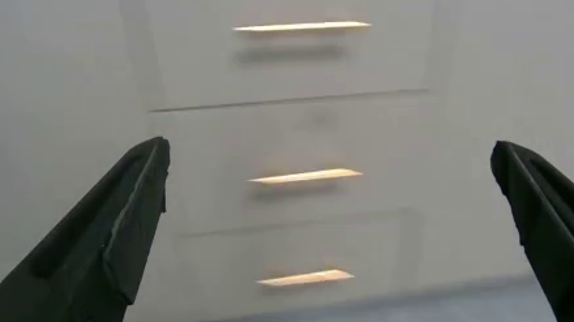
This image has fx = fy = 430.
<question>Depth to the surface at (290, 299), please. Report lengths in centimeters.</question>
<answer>about 91.0 cm</answer>
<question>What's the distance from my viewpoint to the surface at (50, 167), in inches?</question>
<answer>about 25.2 in</answer>
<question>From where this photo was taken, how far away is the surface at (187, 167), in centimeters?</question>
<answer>about 67.6 cm</answer>
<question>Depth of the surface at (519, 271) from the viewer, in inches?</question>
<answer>about 39.1 in</answer>
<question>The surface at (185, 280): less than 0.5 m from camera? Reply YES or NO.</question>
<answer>NO</answer>
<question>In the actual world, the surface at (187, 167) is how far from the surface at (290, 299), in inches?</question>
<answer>about 15.9 in</answer>
